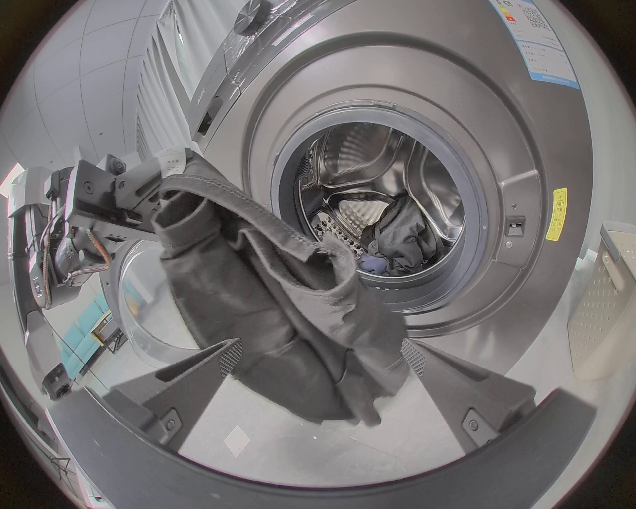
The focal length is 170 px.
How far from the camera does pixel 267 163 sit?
0.25 meters

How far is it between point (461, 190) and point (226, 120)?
0.35 m

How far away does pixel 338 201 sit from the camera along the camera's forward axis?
1.884 ft

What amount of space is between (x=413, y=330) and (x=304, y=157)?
14.37 inches

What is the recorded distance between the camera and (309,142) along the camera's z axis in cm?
20.4

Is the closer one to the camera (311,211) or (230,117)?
(230,117)

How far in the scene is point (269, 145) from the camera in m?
0.23

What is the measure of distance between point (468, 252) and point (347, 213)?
0.44 m

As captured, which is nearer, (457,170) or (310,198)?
(457,170)

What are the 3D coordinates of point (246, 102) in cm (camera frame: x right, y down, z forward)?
(-10.3, -21.6, 18.5)

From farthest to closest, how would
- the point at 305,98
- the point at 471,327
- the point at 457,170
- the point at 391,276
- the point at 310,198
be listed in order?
the point at 310,198
the point at 391,276
the point at 471,327
the point at 305,98
the point at 457,170

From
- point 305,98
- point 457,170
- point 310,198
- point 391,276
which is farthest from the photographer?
point 310,198

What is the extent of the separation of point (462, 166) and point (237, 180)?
1.154 feet

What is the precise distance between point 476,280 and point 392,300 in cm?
14.7

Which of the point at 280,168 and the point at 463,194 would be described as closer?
the point at 463,194

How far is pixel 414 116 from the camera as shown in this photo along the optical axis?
11.8 cm

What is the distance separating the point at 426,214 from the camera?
0.41 metres

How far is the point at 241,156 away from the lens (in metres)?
0.26

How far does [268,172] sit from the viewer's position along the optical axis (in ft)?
0.86

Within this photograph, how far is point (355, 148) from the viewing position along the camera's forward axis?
436 mm

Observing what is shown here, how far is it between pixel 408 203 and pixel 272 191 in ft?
0.99

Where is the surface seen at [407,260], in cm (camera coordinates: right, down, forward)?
(18.2, 1.4, 33.2)

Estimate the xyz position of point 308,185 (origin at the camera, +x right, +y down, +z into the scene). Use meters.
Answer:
(-0.034, -0.218, 0.533)
